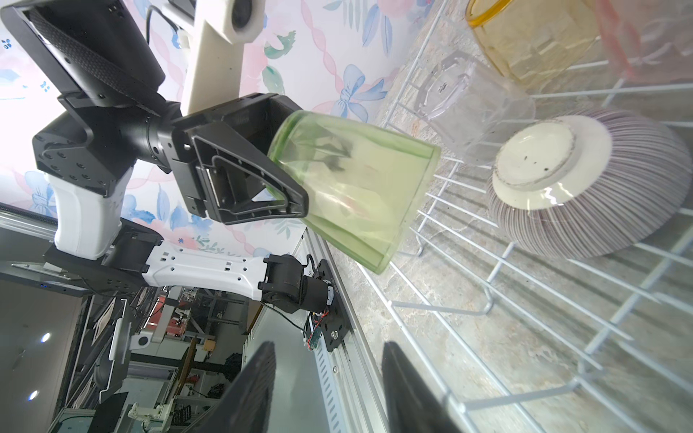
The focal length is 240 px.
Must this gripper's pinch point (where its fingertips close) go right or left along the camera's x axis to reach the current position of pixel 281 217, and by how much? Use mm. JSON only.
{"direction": "left", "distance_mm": 28}

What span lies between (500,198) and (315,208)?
159 millimetres

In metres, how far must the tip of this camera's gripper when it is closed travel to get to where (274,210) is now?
0.088

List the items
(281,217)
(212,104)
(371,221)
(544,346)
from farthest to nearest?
(544,346) > (212,104) > (281,217) > (371,221)

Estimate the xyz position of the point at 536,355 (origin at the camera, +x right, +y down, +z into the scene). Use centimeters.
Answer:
(17.2, 10.8, 19.9)

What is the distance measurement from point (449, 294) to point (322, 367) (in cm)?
28.9

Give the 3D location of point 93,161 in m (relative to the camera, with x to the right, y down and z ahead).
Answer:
(-0.203, -0.045, 0.210)

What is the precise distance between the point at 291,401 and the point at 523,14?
0.652 meters

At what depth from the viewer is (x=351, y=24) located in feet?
1.981

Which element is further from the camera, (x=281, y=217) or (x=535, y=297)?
(x=535, y=297)

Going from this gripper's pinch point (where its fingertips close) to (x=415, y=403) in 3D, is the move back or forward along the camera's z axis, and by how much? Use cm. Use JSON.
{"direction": "back", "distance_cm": 3.1}

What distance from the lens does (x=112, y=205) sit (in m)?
0.280

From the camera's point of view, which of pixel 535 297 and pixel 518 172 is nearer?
pixel 518 172

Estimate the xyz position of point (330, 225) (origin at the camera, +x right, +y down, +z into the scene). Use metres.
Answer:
(0.001, 0.005, 0.142)

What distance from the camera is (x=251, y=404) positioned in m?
0.066

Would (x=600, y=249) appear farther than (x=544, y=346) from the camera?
No

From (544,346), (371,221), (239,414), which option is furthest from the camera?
(544,346)

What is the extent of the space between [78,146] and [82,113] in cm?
2.9

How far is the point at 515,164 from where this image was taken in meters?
0.186

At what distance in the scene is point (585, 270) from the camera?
7.50 inches

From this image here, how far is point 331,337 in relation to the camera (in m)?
0.446

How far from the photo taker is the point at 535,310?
210 mm

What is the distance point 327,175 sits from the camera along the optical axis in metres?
0.137

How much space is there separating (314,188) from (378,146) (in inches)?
1.65

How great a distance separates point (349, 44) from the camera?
24.40 inches

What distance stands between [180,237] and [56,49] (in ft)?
2.054

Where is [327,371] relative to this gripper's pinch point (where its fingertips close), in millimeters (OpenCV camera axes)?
(0, 210, 339)
